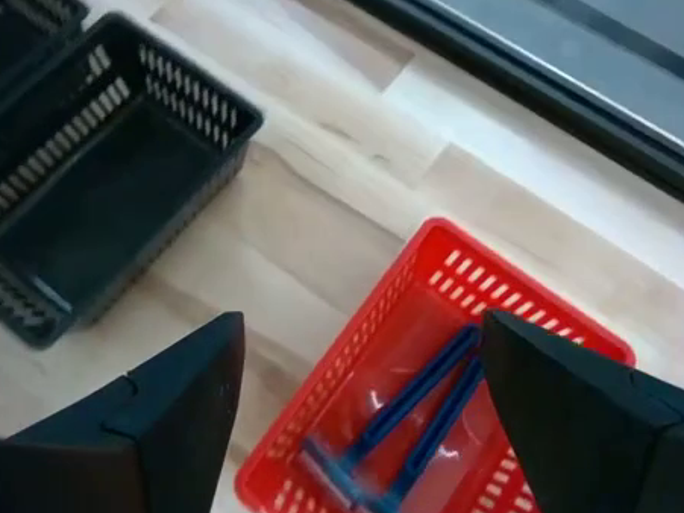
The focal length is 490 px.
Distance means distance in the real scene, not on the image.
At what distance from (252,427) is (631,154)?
0.901 feet

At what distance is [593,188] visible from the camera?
12.29 inches

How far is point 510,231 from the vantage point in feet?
0.984

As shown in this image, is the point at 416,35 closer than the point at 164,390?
No

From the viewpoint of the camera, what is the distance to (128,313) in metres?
0.269

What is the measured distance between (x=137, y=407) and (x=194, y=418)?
13 millimetres

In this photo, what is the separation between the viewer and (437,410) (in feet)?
0.854

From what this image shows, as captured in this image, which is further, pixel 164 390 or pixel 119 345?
pixel 119 345

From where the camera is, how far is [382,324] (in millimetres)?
272

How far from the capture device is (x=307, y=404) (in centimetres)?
21.9

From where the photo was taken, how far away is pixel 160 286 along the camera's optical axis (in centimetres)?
27.5

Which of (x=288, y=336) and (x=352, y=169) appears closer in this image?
(x=288, y=336)

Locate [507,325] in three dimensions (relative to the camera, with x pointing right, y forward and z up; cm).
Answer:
(3.5, 10.5, -1.4)

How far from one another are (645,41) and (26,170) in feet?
4.274

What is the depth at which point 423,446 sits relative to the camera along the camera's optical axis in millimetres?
250

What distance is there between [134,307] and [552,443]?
238mm

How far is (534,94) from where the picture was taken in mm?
314

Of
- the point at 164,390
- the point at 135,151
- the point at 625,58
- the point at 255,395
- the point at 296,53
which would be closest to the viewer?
the point at 164,390

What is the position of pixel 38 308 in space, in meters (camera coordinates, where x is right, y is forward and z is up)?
(-0.153, 0.244, -0.026)

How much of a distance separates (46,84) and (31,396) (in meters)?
0.166

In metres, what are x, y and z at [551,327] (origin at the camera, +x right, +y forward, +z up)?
(0.101, 0.242, -0.034)

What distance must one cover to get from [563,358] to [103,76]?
294 millimetres

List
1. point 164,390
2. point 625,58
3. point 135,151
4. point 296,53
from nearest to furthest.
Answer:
point 164,390, point 135,151, point 296,53, point 625,58
